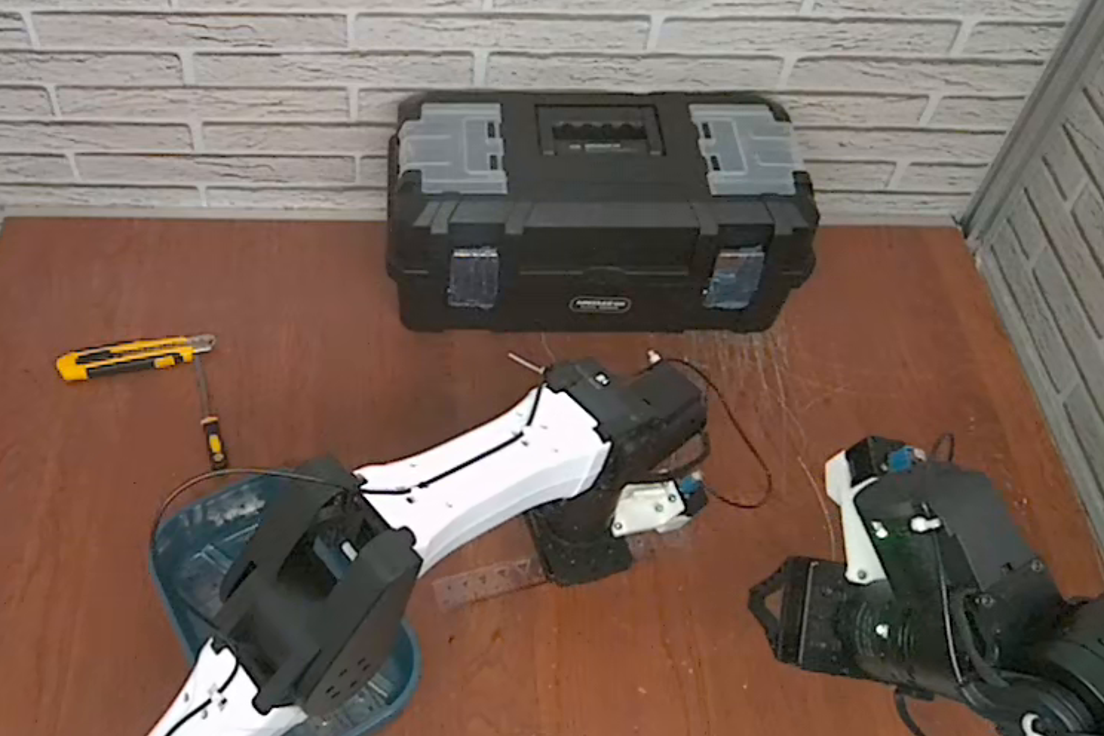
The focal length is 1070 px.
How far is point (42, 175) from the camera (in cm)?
123.0
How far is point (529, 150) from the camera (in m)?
1.05
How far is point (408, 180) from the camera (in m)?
1.02
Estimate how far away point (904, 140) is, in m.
1.19
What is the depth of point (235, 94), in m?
1.15
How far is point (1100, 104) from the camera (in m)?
1.07
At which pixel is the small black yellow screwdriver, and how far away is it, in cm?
(217, 445), 102.2 cm
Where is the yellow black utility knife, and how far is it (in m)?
(141, 352), 1.111 m
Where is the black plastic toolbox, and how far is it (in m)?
(585, 209), 0.995 m
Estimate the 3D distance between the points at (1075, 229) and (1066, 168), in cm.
6.6
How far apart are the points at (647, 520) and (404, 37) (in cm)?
53.4
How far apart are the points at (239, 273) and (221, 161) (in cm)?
13.5
